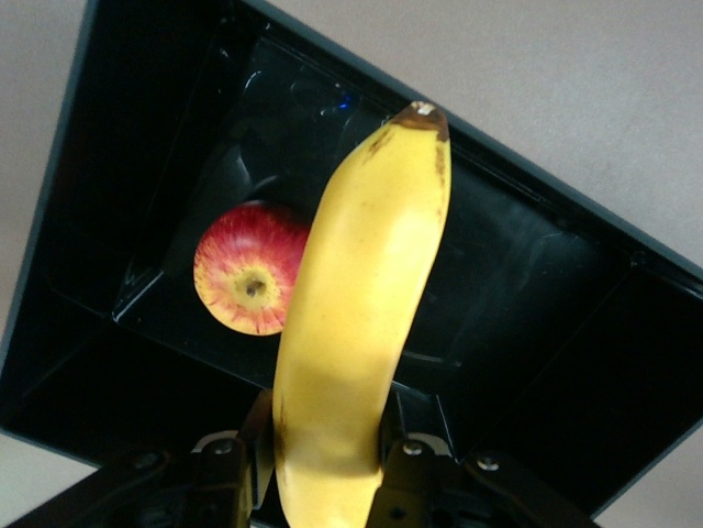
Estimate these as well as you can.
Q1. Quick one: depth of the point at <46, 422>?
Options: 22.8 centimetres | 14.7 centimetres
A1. 22.8 centimetres

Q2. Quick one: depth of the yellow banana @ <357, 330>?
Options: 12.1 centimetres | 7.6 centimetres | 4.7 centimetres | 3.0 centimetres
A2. 12.1 centimetres

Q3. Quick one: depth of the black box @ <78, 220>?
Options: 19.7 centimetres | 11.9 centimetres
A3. 19.7 centimetres

